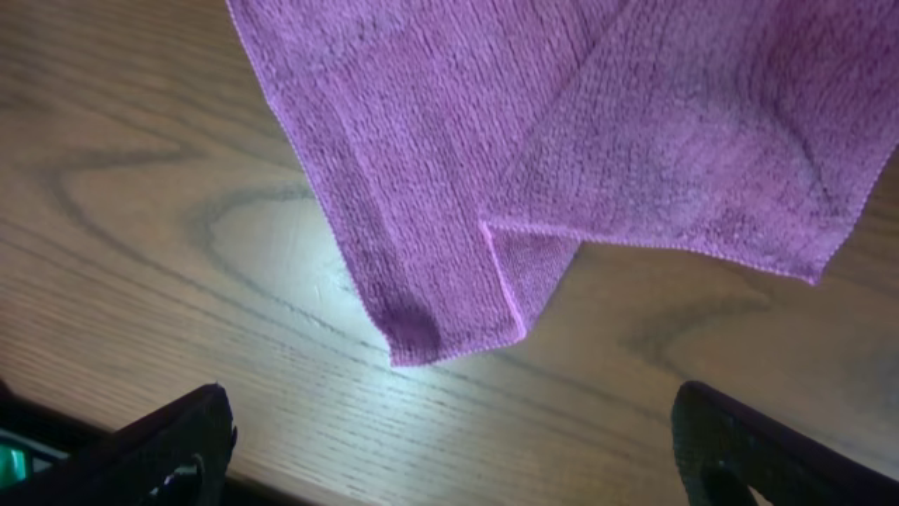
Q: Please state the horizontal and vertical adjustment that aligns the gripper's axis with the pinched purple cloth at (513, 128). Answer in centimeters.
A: Go 2.9 centimeters right and 3.7 centimeters up.
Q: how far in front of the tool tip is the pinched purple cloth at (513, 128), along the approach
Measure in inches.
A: 5.1 inches.
